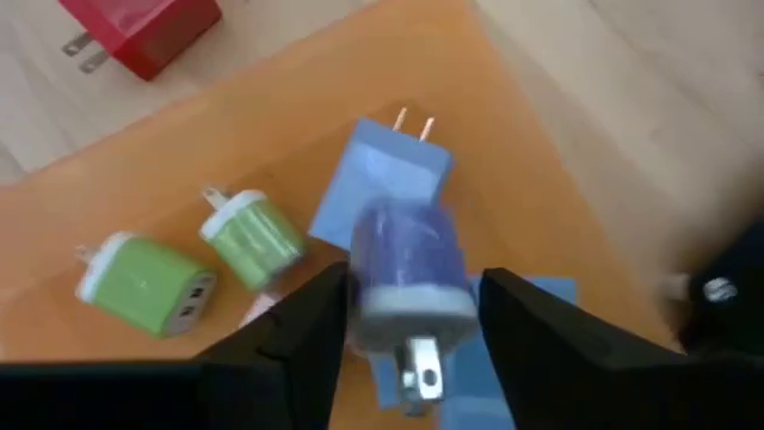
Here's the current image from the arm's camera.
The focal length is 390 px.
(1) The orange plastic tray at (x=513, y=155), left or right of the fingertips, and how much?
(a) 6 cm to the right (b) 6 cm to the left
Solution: a
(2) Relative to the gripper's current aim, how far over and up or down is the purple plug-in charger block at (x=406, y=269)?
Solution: 0 cm to the left, 1 cm up
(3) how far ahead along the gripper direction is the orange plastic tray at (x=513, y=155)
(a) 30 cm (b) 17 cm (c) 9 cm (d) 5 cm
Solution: c
